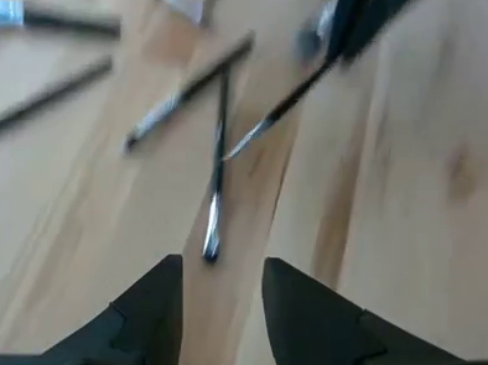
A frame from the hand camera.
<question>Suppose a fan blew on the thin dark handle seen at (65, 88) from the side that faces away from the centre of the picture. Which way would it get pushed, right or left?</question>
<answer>Right</answer>
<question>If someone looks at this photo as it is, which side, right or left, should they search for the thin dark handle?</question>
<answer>Left</answer>
